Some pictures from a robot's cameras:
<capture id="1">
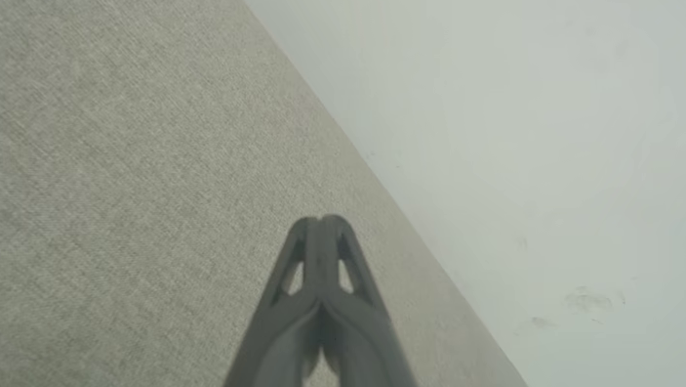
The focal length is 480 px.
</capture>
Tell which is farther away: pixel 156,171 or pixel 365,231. pixel 365,231
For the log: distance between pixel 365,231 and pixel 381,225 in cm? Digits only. 3.9
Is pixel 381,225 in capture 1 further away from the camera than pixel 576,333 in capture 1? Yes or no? No
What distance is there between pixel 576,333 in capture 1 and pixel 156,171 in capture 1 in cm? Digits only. 91.5
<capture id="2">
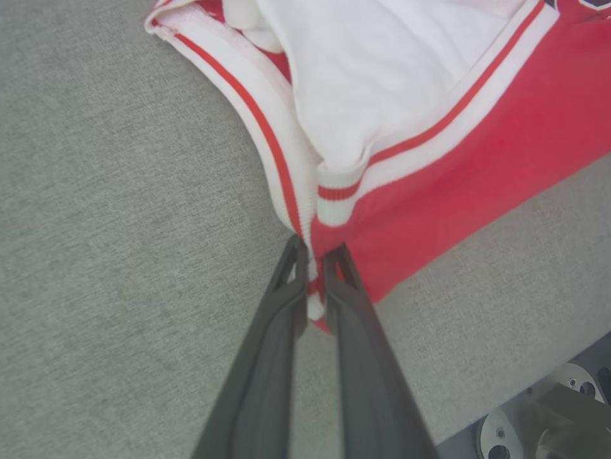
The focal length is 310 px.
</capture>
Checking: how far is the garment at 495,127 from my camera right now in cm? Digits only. 15.2
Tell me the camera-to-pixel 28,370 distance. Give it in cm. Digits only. 14.5
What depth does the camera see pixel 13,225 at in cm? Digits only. 14.7
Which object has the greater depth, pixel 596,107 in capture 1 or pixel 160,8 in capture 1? pixel 596,107 in capture 1
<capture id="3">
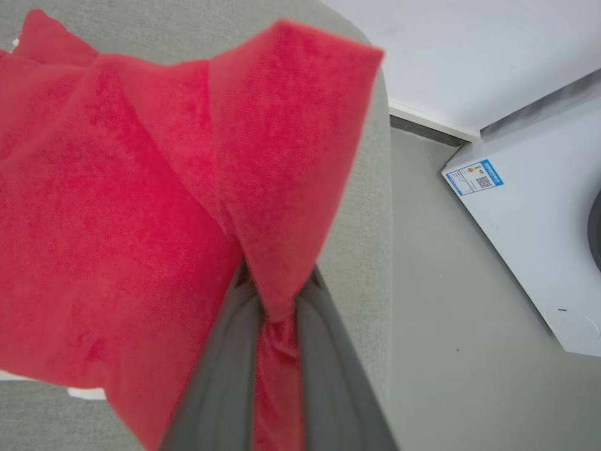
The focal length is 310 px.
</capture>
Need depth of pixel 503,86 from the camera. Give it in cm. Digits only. 63.5
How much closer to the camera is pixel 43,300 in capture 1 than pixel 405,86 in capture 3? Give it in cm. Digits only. 48.8
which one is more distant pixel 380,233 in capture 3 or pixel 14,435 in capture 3 pixel 380,233 in capture 3
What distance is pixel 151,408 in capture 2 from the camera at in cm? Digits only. 14.9
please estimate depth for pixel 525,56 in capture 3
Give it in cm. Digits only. 55.0
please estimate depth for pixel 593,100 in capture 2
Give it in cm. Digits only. 15.4
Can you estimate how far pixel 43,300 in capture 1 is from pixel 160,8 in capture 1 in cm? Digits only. 18.8
